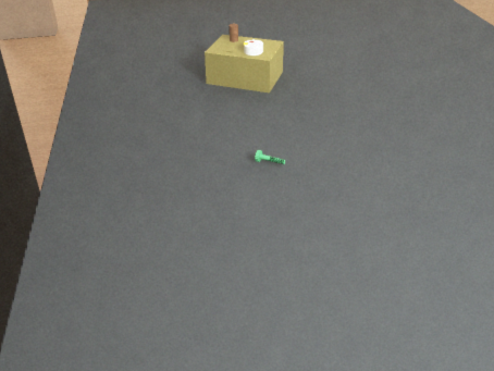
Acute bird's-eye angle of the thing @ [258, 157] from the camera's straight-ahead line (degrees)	66
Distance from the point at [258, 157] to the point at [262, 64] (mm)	190
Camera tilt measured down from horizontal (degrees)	38
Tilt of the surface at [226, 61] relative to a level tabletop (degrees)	89
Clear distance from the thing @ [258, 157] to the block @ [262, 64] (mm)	170
